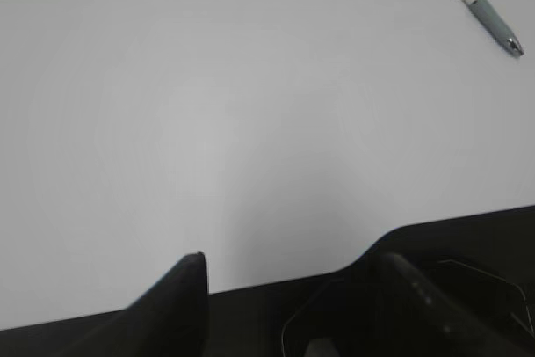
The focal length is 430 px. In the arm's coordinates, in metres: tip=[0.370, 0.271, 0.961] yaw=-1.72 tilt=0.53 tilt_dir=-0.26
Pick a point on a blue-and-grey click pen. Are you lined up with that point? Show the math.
Blue-and-grey click pen: at (480, 8)
Where the gripper would land: (268, 255)
Error right in the image ≈ 0.161 m
Error up in the image ≈ 0.188 m
Image right, in the arm's axes = (cos(yaw), sin(yaw)) = (cos(-1.72), sin(-1.72)) = (-0.149, -0.989)
Image up, in the arm's axes = (-sin(yaw), cos(yaw)) = (0.989, -0.149)
Move = error right × image right + error up × image up = 0.161 × (-0.149, -0.989) + 0.188 × (0.989, -0.149) = (0.162, -0.187) m
Target = tip + move = (0.370, 0.271) + (0.162, -0.187) = (0.532, 0.084) m
Length of the move = √(0.162² + (-0.187)²) = 0.247 m
Lined up (within 0.02 m)? 0.247 ≥ 0.02, so no
